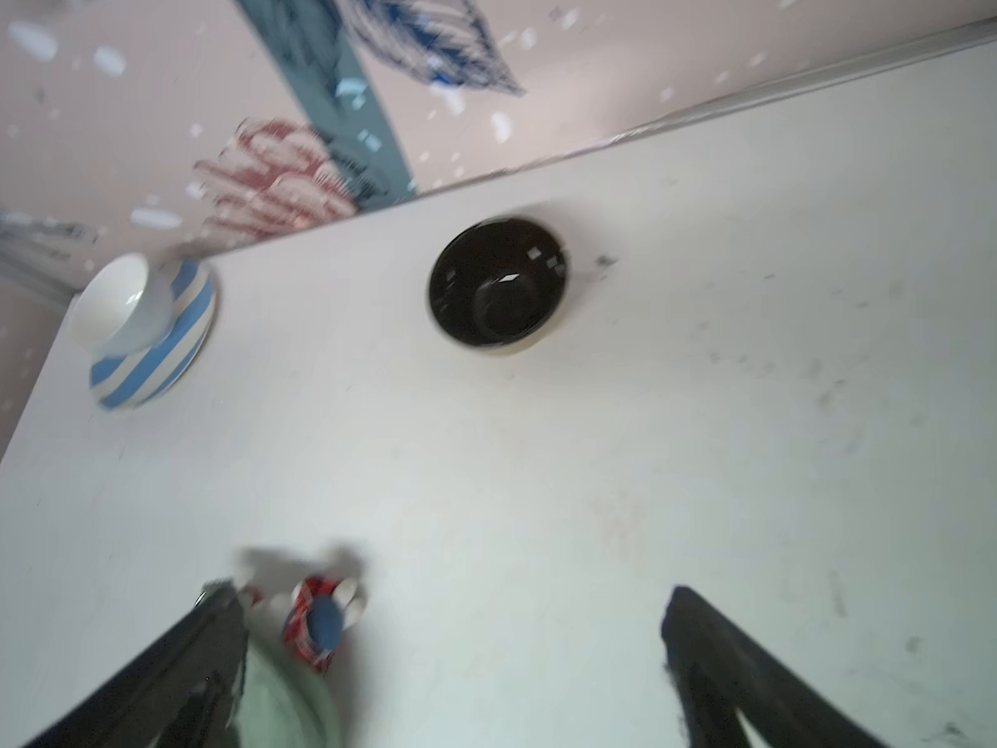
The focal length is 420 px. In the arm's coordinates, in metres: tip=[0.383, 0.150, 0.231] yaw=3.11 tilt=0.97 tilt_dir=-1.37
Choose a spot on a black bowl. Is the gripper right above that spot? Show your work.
Black bowl: pixel (498, 278)
Going straight down, the gripper lands at: (561, 600)
Gap right in the image ≈ -0.025 m
Gap up in the image ≈ 0.231 m
Image right, in the arm's axes = (cos(yaw), sin(yaw)) = (cos(3.11), sin(3.11)) = (-1.000, 0.032)
Image up, in the arm's axes = (-sin(yaw), cos(yaw)) = (-0.032, -1.000)
Move = gap right × image right + gap up × image up = -0.025 × (-1.000, 0.032) + 0.231 × (-0.032, -1.000) = (0.018, -0.232) m
Goal = tip + move = (0.383, 0.150) + (0.018, -0.232) = (0.401, -0.082) m
Distance to move = √(0.018² + (-0.232)²) = 0.233 m
Lined up (within 0.02 m)? 0.233 ≥ 0.02, so no
